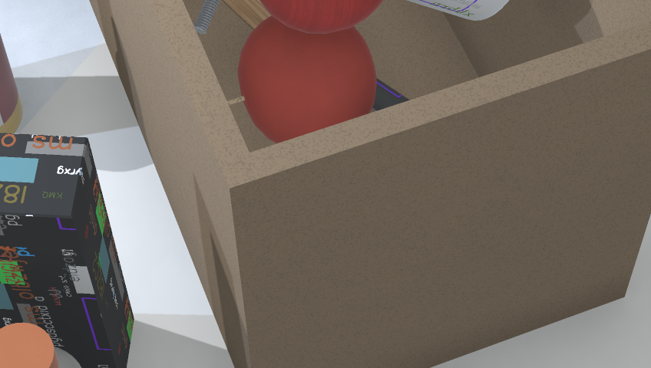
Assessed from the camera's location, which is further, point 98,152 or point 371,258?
point 98,152

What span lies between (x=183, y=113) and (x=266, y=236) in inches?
2.56

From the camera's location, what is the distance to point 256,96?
0.758 metres

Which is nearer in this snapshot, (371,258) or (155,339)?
(371,258)

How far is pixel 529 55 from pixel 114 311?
24.3cm

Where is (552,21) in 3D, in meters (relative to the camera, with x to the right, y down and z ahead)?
(0.108, -0.077, 0.726)

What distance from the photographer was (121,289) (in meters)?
0.744

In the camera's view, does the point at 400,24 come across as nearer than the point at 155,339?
No

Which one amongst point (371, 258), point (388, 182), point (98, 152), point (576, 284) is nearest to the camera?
point (388, 182)

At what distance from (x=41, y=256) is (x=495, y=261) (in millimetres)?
203

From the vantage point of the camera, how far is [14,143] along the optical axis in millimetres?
644

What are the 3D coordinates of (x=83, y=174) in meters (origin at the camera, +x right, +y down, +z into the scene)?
(-0.101, -0.004, 0.640)

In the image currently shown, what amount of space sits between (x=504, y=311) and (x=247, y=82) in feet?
0.558

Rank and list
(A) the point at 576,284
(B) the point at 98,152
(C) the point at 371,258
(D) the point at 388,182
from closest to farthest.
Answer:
(D) the point at 388,182 < (C) the point at 371,258 < (A) the point at 576,284 < (B) the point at 98,152

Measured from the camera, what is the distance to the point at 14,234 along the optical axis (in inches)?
25.15

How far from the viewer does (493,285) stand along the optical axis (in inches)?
28.26

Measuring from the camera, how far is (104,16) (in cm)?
83.4

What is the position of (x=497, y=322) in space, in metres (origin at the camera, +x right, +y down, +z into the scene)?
(0.084, 0.068, 0.754)

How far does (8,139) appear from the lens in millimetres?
645

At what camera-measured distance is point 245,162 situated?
0.572m

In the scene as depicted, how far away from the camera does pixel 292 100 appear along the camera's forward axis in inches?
29.43

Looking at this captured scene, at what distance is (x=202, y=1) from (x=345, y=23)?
0.634ft

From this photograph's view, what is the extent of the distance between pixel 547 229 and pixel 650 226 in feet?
0.455
